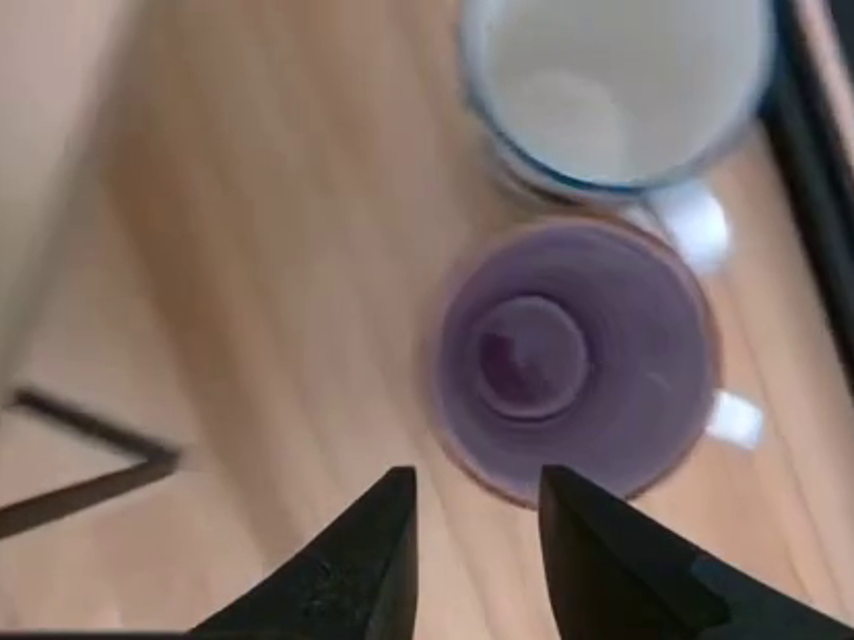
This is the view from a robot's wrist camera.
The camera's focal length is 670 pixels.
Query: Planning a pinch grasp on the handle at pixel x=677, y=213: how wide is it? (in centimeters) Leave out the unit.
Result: 1.9
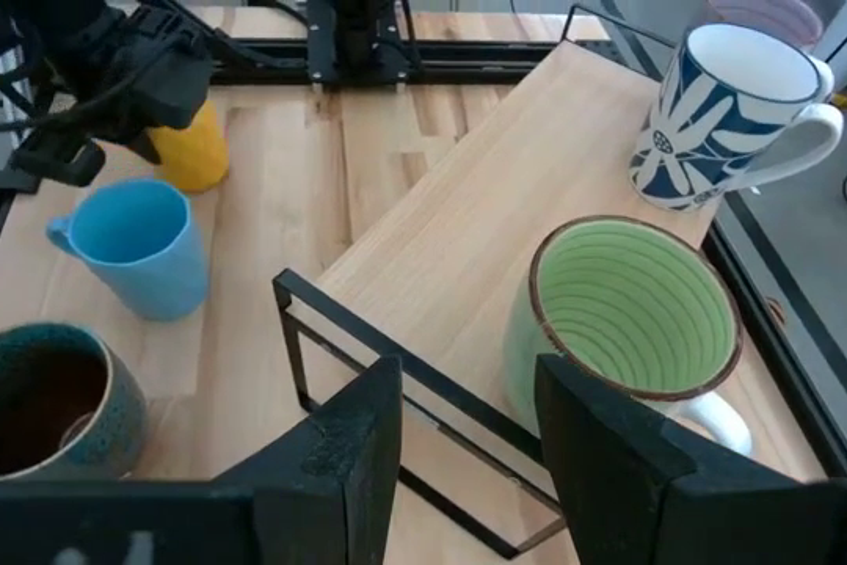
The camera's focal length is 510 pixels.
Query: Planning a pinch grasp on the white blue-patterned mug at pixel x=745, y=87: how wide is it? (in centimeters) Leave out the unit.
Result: 10.8
